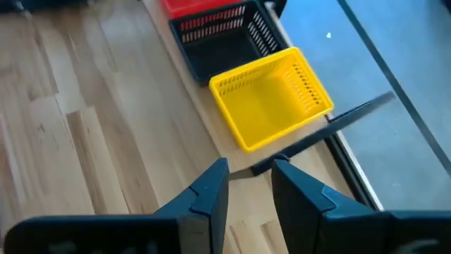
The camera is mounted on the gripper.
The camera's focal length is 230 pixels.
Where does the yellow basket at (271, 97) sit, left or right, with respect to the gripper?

I'm going with right.

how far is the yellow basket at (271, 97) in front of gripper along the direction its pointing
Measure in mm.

Something like 308 mm.

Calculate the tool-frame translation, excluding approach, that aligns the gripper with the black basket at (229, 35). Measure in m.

In the end effector's frame, pointing the fingers straight at the black basket at (229, 35) calls for a shift of 0.014 m left and 0.067 m up.

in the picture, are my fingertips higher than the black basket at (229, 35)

No.

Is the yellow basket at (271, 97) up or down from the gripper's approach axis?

For pointing at the yellow basket at (271, 97), the required vertical shift in the gripper's own frame is down.

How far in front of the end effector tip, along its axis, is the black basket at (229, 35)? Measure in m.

The black basket at (229, 35): 0.390 m.

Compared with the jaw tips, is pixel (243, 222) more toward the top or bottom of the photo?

Pixel (243, 222) is closer to the bottom edge than the jaw tips.

